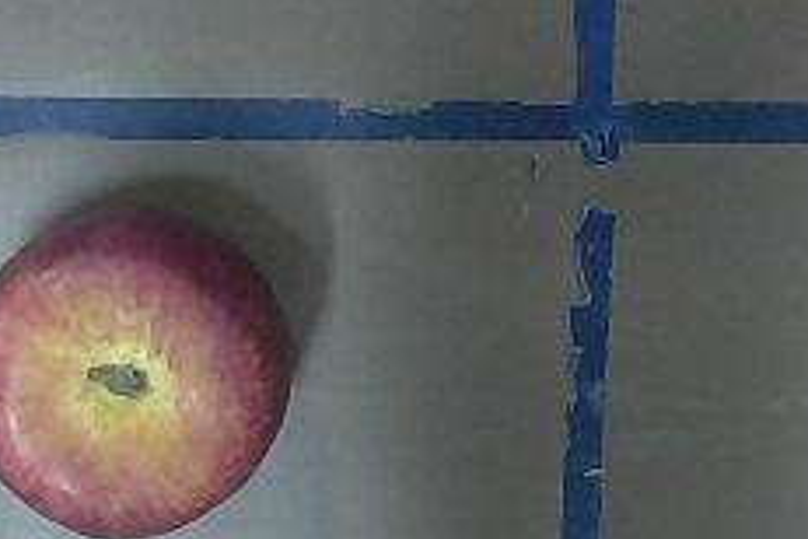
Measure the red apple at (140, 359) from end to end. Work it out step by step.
Real span: about 7.5 cm
Endpoints: (12, 488), (244, 255)
Span in the image = sqrt((244 - 12)^2 + (488 - 255)^2) = 329 px
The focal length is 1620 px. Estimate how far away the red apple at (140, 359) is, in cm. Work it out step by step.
Depth = focal length * real span / span in the image = 1620 * 7.5 / 329 = 36.9 cm
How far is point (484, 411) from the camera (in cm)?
41.7
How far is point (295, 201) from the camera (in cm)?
40.1
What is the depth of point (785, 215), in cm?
40.4
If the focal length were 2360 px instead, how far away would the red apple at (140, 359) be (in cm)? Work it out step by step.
Depth = focal length * real span / span in the image = 2360 * 7.5 / 329 = 53.8 cm
